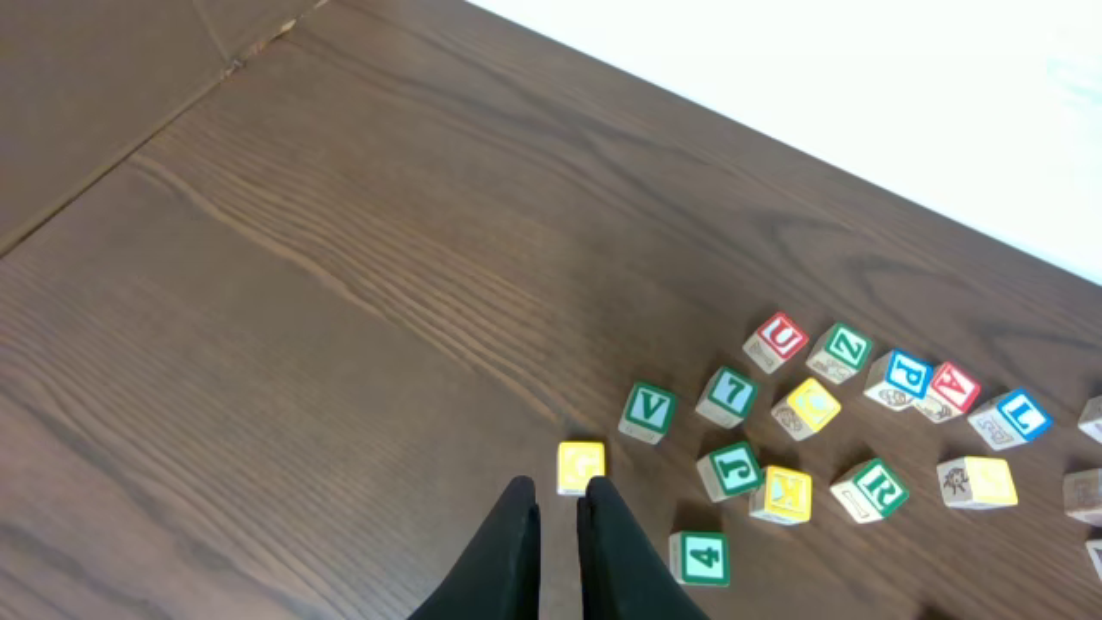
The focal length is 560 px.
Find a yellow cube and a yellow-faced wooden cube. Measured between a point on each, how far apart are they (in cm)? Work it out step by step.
Yellow cube: at (579, 453), depth: about 37.2 cm
Yellow-faced wooden cube: at (810, 407), depth: about 39.5 cm
Difference in the image plane: about 16.7 cm
Depth difference = 39.5 - 37.2 = 2.3 cm
Total distance = sqrt(difference in the image plane^2 + depth difference^2) = sqrt(16.7^2 + 2.3^2) = 16.9 cm
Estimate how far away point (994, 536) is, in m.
0.391
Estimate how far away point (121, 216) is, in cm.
47.1
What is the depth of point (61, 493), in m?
0.375
